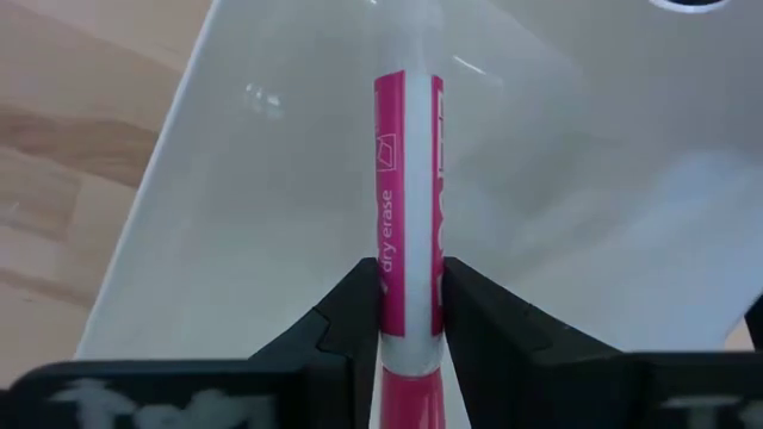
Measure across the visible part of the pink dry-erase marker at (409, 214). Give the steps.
True size ≈ 1.5 cm
Endpoints: (378, 214), (442, 214)
Apparent size = 442 - 378 = 64 px
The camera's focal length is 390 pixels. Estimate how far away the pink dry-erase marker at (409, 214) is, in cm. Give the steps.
Distance = focal length · true size / apparent size = 390 · 1.5 / 64 = 9.1 cm
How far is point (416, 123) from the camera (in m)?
0.088
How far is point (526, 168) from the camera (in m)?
0.162
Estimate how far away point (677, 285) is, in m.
0.199
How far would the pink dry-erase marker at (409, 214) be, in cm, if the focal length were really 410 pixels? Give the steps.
Distance = focal length · true size / apparent size = 410 · 1.5 / 64 = 9.6 cm
